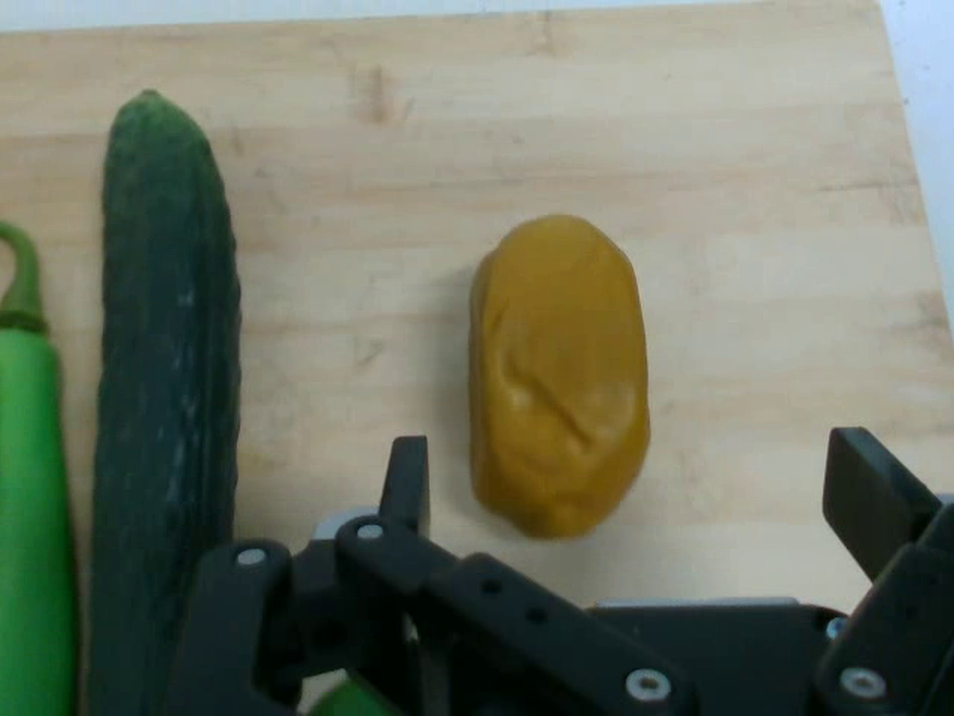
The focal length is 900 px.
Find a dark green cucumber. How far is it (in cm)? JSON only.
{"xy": [166, 388], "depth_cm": 25.3}
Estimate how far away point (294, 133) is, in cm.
32.3
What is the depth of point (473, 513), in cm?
28.0
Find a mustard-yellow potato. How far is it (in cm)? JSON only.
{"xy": [562, 375], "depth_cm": 23.6}
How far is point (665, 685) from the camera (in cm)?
9.3
